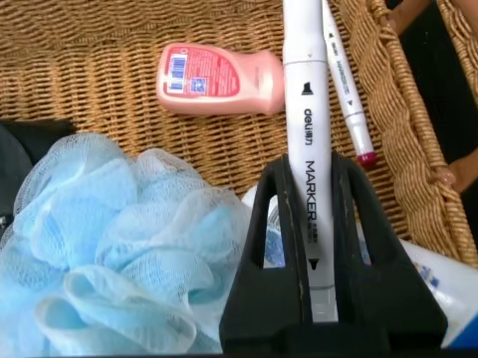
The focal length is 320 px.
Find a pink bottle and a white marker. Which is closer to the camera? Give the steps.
Pink bottle: at (214, 81), depth ≈ 23.4 cm
White marker: at (305, 45), depth ≈ 11.1 cm
Depths: 11.1 < 23.4
Closer: white marker
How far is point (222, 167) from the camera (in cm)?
25.3
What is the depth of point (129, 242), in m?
0.138
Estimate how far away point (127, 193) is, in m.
0.151
